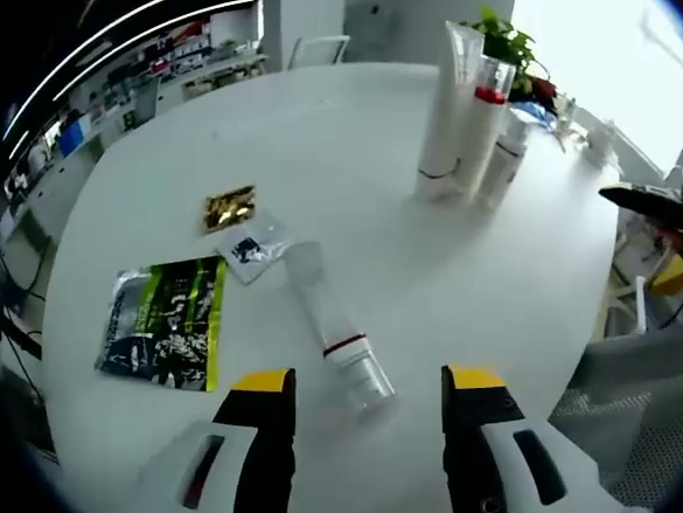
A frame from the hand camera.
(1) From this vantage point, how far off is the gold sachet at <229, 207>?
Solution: around 25.1 cm
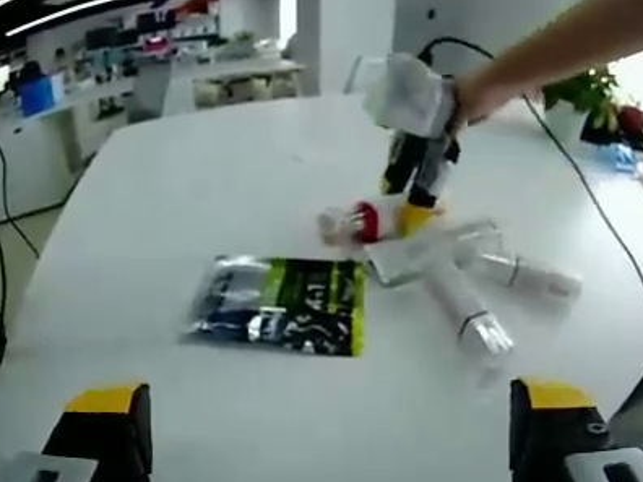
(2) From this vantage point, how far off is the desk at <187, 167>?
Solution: around 59.1 cm
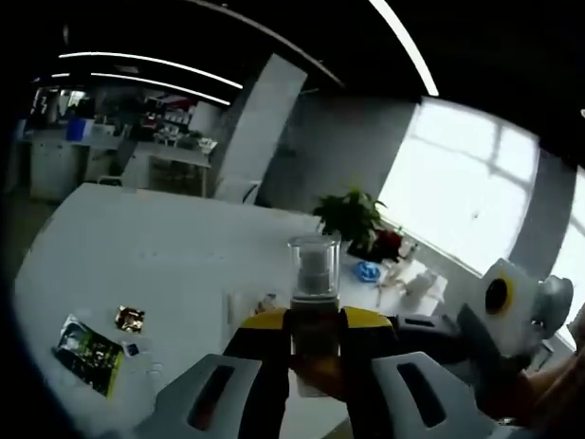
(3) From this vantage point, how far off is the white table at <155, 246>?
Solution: around 52.1 cm
